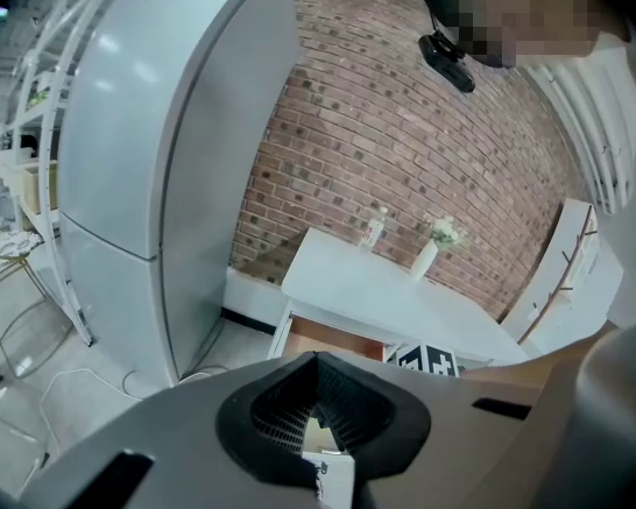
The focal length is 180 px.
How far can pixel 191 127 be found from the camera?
0.271 meters

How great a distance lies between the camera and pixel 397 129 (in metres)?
0.694

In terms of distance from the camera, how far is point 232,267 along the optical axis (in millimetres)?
936

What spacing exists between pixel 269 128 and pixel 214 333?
1109 millimetres

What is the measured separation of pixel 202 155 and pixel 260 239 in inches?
21.83

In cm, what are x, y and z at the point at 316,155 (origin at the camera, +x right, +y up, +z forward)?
(-0.6, 45.0, 74.6)

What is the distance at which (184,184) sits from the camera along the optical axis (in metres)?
0.333

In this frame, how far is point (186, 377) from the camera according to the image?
0.576 metres

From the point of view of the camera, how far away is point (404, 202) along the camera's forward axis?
2.654ft

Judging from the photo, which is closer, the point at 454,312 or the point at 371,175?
the point at 454,312

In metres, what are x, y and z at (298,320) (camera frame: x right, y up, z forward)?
(-0.048, -0.167, 0.422)

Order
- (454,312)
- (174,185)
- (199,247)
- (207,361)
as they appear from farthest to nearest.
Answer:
(207,361) → (454,312) → (199,247) → (174,185)

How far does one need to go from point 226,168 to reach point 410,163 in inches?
31.01

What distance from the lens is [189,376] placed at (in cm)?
58.6

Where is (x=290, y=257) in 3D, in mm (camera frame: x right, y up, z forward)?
(-144, -18, 915)

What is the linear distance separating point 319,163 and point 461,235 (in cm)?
72.0

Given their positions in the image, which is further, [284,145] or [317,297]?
[284,145]

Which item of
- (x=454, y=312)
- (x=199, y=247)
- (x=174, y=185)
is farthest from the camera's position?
(x=454, y=312)

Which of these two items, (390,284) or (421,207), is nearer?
(390,284)

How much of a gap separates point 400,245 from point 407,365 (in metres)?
0.776

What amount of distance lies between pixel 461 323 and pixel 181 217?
95.5 centimetres

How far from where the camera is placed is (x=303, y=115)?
0.683m

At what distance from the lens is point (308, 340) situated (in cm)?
48.2
